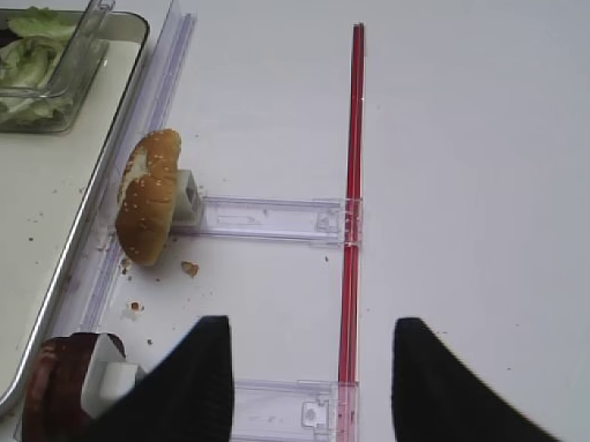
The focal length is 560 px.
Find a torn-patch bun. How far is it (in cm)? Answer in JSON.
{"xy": [147, 193], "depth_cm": 33.4}
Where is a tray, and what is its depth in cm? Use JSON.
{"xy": [19, 193], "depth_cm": 42.0}
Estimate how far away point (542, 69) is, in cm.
50.4
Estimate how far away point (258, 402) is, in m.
0.33
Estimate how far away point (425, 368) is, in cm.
9.3
